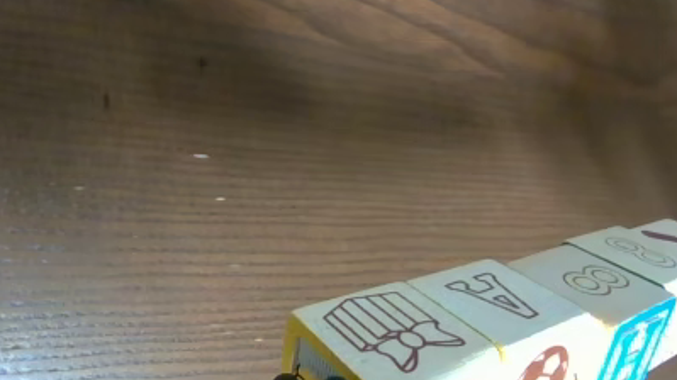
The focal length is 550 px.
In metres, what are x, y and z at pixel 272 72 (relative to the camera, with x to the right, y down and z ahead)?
(-0.027, -0.048, 0.224)

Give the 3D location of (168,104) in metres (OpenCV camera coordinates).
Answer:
(-0.063, -0.032, 0.201)

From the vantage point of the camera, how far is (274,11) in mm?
225

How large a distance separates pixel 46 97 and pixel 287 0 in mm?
102

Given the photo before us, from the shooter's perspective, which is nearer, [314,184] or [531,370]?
[531,370]

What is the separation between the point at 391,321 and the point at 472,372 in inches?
0.71

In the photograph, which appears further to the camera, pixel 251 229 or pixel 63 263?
pixel 251 229

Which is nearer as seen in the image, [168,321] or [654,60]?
[168,321]

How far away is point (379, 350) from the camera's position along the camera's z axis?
0.319 feet

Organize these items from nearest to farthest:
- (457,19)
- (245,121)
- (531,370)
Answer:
(531,370)
(245,121)
(457,19)

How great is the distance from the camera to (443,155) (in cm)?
27.4

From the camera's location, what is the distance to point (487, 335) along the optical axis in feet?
0.344

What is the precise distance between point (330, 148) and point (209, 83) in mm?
58

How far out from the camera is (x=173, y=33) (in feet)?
0.666

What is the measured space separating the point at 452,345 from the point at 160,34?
0.157 meters

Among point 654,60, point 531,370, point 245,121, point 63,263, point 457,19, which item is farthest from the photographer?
point 654,60

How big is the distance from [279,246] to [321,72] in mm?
76

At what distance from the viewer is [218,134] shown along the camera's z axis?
21.1 centimetres

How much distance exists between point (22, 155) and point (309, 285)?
4.70 inches

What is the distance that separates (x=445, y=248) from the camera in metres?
0.274

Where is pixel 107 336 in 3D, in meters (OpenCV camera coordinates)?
(-0.082, 0.052, 0.188)

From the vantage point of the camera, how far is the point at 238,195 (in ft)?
0.708

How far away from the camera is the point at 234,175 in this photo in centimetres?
21.5
